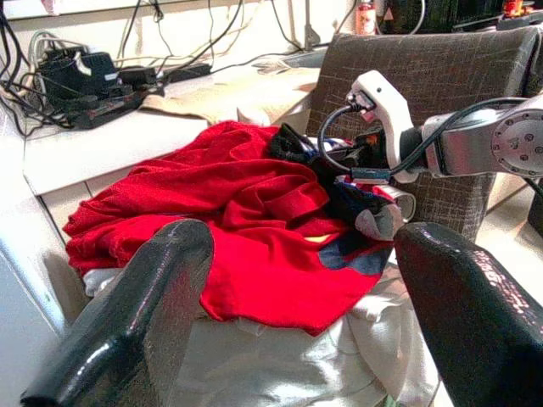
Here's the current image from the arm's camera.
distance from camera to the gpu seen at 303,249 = Not visible.
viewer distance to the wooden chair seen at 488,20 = Can't see any wooden chair.
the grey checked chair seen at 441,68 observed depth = 474mm.
